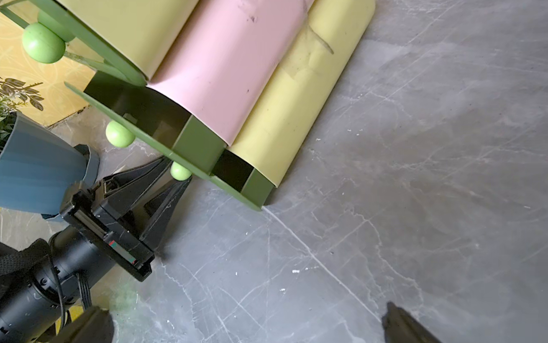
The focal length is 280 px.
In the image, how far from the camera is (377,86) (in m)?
0.273

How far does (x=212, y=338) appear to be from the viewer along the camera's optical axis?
0.801ft

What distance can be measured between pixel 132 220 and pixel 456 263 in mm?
249

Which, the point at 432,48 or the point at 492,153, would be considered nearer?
the point at 492,153

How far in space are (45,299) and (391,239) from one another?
273 mm

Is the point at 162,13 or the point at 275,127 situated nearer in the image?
the point at 162,13

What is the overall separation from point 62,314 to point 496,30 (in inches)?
16.20

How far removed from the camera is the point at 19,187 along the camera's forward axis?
1.174 feet

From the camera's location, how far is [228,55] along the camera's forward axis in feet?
0.592

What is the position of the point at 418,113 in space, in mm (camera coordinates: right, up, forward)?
(115, 45, 245)

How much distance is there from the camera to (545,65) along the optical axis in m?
0.219

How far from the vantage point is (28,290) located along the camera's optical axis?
205mm

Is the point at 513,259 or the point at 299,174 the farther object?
the point at 299,174

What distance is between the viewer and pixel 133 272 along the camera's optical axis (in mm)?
249

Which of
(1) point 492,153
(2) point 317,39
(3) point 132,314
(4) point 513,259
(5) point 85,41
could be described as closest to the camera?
(5) point 85,41

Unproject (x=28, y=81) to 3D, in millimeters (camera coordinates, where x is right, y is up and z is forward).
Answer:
(-532, 183, 541)

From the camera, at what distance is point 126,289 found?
31.2cm

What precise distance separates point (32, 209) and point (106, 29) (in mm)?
418

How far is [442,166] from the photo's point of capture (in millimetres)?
222

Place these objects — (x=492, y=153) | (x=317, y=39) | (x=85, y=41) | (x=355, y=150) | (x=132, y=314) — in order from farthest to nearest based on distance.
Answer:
1. (x=132, y=314)
2. (x=355, y=150)
3. (x=317, y=39)
4. (x=492, y=153)
5. (x=85, y=41)

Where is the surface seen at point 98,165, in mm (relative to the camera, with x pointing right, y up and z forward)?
(-304, 9, 451)

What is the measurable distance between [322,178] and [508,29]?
6.96 inches

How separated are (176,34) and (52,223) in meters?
0.469
